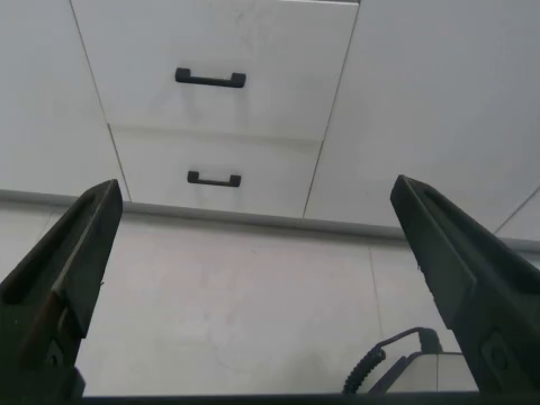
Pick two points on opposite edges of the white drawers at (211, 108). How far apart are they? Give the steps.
Actual size ≈ 36.2 cm
Endpoints: (105, 108), (330, 108)
Apparent size = 330 − 105 = 225 px
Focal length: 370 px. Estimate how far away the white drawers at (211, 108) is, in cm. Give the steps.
Depth = focal length × actual size / apparent size = 370 × 36.2 / 225 = 59.5 cm
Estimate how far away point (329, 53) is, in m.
0.500
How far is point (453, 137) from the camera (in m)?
0.587
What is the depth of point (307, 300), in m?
0.760
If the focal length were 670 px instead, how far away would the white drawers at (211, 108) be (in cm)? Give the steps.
Depth = focal length × actual size / apparent size = 670 × 36.2 / 225 = 107.8 cm
